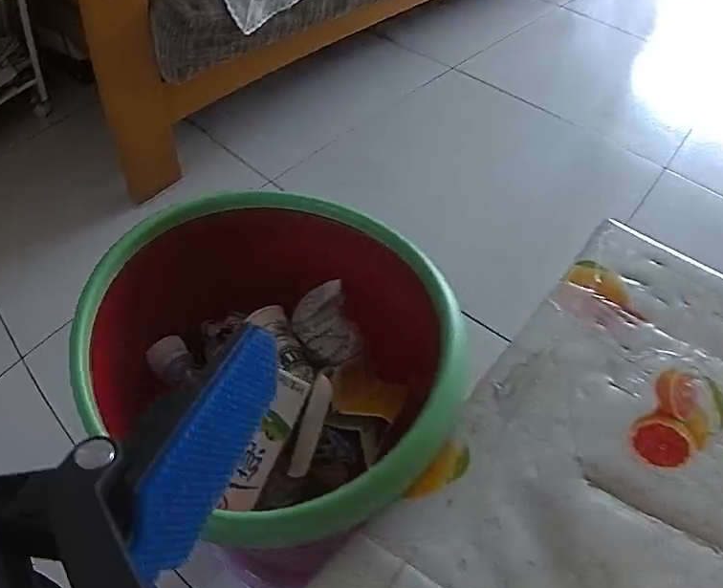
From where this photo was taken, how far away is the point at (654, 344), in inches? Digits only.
14.0
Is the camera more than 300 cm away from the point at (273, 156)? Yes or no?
No.
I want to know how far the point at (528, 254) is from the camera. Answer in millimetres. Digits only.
991
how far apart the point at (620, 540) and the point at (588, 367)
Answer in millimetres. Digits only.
116
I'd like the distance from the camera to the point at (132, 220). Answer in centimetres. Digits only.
106.5
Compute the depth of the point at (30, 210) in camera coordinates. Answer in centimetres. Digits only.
108.2
